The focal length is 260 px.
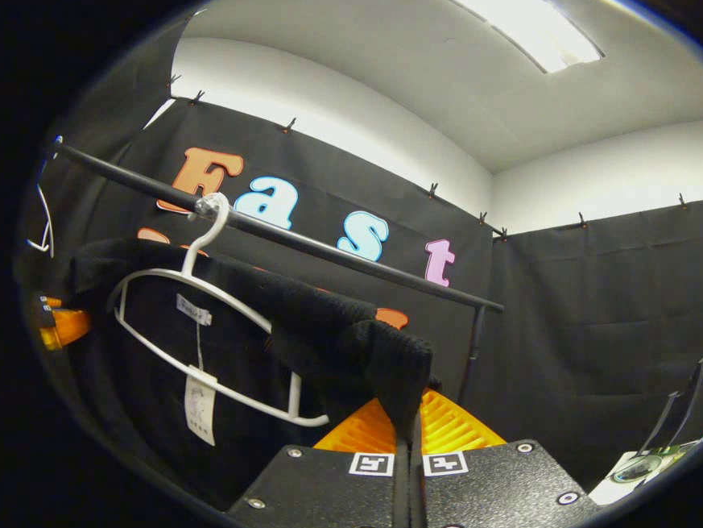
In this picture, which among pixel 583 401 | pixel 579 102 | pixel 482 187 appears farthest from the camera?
pixel 482 187

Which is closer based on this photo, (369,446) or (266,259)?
(369,446)

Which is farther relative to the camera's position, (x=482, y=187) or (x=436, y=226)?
(x=482, y=187)

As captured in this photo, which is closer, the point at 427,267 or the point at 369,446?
the point at 369,446

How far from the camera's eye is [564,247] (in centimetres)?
103.8

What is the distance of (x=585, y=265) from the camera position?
0.885 m

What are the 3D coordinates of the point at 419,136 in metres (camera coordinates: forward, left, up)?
(2.002, -0.551, 1.302)

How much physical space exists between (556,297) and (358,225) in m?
1.050

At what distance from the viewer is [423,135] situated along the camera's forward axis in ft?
6.658

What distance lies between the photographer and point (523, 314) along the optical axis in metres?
1.107

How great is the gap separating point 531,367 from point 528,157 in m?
2.209

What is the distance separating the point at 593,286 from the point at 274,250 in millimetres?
1413

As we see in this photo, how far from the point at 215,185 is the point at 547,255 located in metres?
1.654

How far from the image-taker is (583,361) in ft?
2.303

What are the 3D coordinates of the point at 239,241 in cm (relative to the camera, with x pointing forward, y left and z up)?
(88.8, 41.6, 9.1)

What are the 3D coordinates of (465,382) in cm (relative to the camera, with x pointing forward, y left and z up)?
(34.7, -17.5, -22.1)

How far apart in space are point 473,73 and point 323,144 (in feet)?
4.888

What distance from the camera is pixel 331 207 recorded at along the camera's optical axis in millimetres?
1067

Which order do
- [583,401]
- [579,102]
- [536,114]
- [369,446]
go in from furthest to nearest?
[536,114] > [579,102] > [583,401] > [369,446]

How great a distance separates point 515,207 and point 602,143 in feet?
3.772

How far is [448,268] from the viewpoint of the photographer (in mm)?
1228

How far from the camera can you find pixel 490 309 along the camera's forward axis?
38.6 centimetres

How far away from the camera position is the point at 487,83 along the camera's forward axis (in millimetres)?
1365
